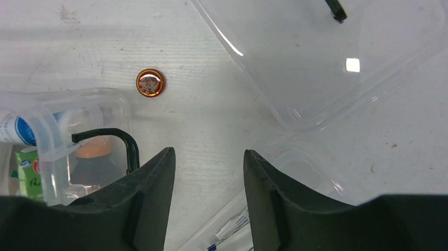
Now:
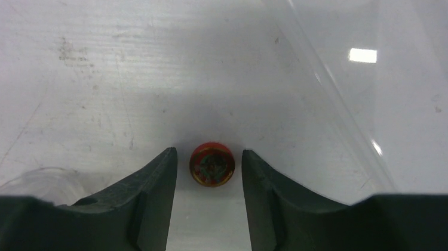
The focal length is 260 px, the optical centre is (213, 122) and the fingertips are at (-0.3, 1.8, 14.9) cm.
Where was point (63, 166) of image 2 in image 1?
[62, 87]
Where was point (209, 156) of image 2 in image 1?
[147, 75]
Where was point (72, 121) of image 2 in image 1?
[67, 57]
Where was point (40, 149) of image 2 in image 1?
[49, 76]
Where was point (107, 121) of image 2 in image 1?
[88, 57]
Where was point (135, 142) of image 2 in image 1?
[104, 70]
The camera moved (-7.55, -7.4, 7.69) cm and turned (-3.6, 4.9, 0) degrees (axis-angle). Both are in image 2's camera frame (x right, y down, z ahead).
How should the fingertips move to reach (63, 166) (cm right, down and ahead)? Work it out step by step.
Same point in image 1: (62, 87)
Lens distortion: small
With the camera's turn undone = (62, 87) rotated by (3.6, -4.9, 0) degrees = (29, 68)
Disparity in y = 68 - 166 = -98 px
Pixels from centre = 68 - 122 = -54 px
Depth = (focal length * move down - pixels from centre * move ahead) / disparity = (260 * (-7.4) - (-54) * 7.69) / (-98) = (-1924 - (-415.26)) / (-98) = -1508.74 / (-98) = 15.4 cm
Right of the camera = (x - centre x) * depth / focal length = (63 - 213) * 15.4 / 260 = -8.9 cm
Down from the camera = (y - centre y) * depth / focal length = (166 - 122) * 15.4 / 260 = 2.6 cm
From the fingertips = (right, down, depth) - fingertips = (-8.9, 2.6, 15.4) - (-0.3, 1.8, 14.9) = (-8.6, 0.8, 0.5) cm
Between the fingers? no
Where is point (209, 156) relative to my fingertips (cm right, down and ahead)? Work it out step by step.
Same point in image 1: (147, 75)
Lens distortion: small
With the camera's turn undone = (147, 75) rotated by (3.6, -4.9, 0) degrees = (122, 56)
Disparity in y = 56 - 156 = -100 px
Pixels from centre = 56 - 122 = -66 px
Depth = (focal length * move down - pixels from centre * move ahead) / disparity = (260 * (-7.4) - (-66) * 7.69) / (-100) = (-1924 - (-507.54)) / (-100) = -1416.46 / (-100) = 14.2 cm
Right of the camera = (x - centre x) * depth / focal length = (209 - 213) * 14.2 / 260 = -0.2 cm
Down from the camera = (y - centre y) * depth / focal length = (156 - 122) * 14.2 / 260 = 1.9 cm
From the fingertips = (right, down, depth) - fingertips = (-0.2, 1.9, 14.2) - (-0.3, 1.8, 14.9) = (0.1, 0.1, -0.7) cm
Between the fingers? yes
